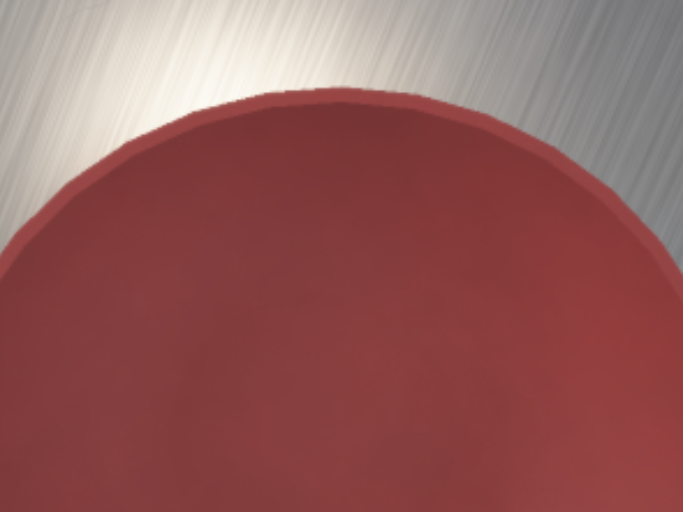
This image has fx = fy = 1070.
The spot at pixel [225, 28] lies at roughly 249 millimetres from the camera.
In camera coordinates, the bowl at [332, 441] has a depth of 266 millimetres.
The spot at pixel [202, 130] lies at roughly 213 millimetres from the camera.
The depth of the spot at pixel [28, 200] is 250 millimetres.
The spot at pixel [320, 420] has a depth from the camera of 264 millimetres.
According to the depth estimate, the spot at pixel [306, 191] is 243 millimetres from the camera.
